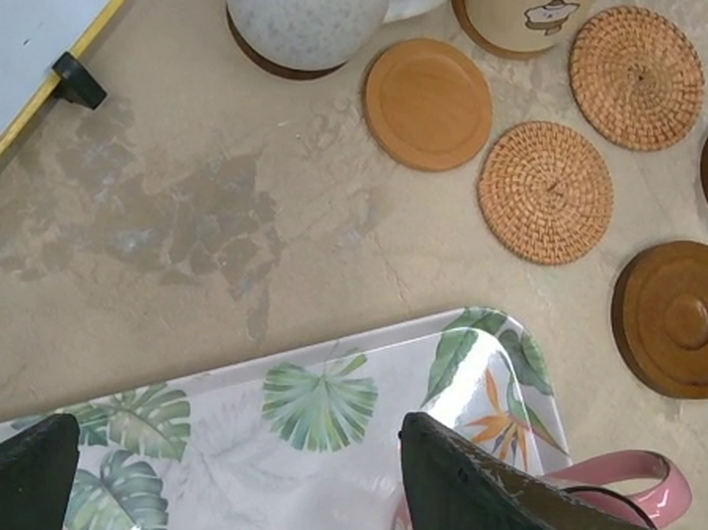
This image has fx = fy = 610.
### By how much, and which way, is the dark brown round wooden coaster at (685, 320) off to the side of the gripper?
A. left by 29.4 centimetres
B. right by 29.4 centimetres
B

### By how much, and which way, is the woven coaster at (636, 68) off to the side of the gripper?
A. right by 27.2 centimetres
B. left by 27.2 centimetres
A

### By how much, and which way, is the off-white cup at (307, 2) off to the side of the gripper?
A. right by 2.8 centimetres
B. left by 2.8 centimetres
A

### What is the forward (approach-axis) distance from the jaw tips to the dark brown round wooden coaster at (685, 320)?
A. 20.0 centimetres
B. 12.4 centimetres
A

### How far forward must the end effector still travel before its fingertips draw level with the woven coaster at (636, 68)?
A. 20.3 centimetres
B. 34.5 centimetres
B

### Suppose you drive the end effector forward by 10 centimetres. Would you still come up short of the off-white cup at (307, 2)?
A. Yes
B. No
A

